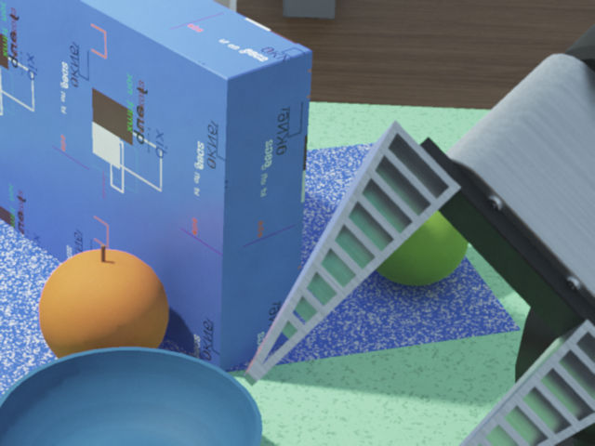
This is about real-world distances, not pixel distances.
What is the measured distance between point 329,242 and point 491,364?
50.7 cm

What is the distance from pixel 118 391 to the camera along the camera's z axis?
3.082 feet

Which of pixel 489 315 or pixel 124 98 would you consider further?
pixel 489 315

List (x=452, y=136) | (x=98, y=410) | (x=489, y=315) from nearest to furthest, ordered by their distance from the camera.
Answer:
(x=98, y=410) → (x=489, y=315) → (x=452, y=136)

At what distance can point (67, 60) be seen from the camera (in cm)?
100.3

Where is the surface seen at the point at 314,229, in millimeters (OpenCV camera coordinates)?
(11, 4, 1131)

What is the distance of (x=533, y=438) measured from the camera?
0.52 metres

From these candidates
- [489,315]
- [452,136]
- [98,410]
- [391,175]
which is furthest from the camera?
[452,136]

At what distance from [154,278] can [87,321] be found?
49 mm

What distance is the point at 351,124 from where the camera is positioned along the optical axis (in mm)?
1264

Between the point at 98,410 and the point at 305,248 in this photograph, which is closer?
the point at 98,410

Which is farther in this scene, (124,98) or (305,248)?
(305,248)

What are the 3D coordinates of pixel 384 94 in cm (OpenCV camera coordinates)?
(16.0, -23.7, 322.1)

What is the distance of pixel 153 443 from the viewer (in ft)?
3.03

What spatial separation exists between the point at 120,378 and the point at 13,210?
20.7cm

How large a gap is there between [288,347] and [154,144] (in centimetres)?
47.1

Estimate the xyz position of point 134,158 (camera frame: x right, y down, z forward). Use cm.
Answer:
(-9.1, -3.6, 98.2)

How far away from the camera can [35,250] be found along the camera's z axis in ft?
3.59

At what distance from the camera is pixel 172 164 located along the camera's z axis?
95.6 cm

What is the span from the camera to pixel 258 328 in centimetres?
99.3

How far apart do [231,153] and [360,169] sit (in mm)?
381

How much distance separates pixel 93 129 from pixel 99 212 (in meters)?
0.05

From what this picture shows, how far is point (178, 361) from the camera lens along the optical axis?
0.94m
